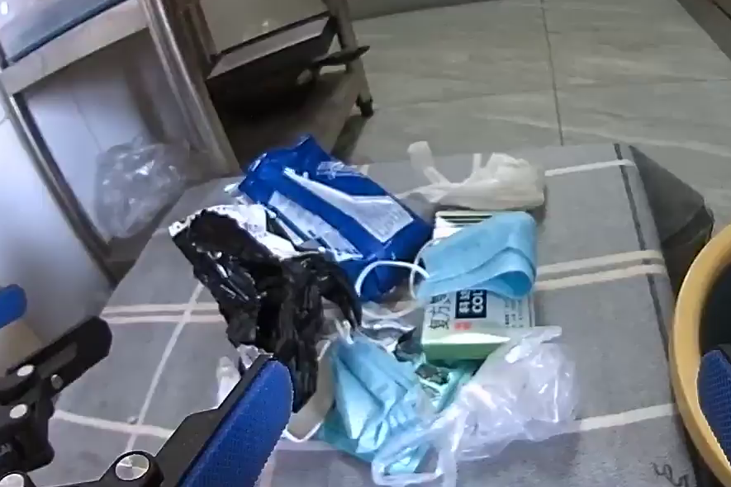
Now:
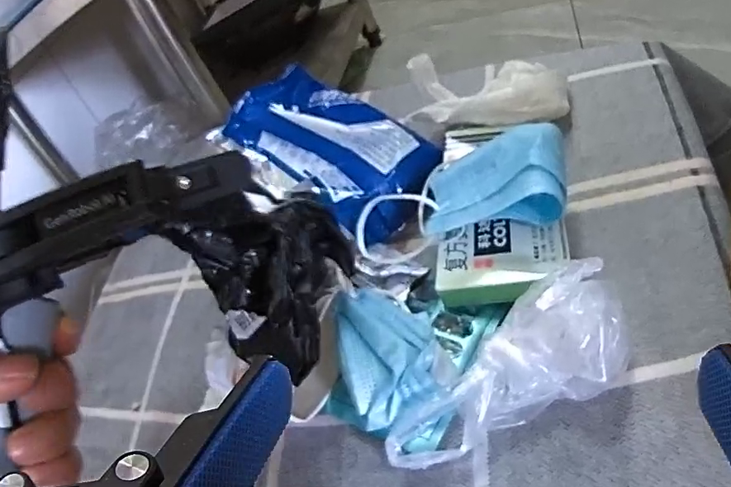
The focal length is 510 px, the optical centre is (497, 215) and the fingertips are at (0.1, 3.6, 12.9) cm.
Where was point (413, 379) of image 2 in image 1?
[400, 412]
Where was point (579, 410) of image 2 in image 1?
[534, 450]
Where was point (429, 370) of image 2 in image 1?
[414, 406]
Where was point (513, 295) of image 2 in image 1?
[485, 353]
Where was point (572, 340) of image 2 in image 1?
[533, 389]
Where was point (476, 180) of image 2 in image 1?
[461, 256]
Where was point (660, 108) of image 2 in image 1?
[623, 205]
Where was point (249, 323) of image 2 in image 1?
[256, 355]
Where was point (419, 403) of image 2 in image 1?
[403, 432]
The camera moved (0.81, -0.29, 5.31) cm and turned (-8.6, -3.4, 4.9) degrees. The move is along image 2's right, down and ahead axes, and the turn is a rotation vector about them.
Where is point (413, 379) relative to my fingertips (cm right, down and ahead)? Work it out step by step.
In image 1: (400, 412)
Lens distortion: too large to triangulate
Depth by eye ≈ 20.9 cm
Right of the camera ≈ -3.6 cm
Down from the camera ≈ 7.1 cm
Offset = (right, down, depth) - fingertips = (-3.6, 7.1, 20.9) - (0.1, 3.6, 12.9) = (-3.7, 3.5, 8.0) cm
Between the fingers? no
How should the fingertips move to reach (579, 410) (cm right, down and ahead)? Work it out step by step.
In image 1: (534, 450)
Lens distortion: too large to triangulate
Depth by eye ≈ 21.7 cm
Right of the camera ≈ 3.7 cm
Down from the camera ≈ 8.9 cm
Offset = (right, down, depth) - fingertips = (3.7, 8.9, 21.7) - (0.1, 3.6, 12.9) = (3.6, 5.3, 8.8) cm
Between the fingers? no
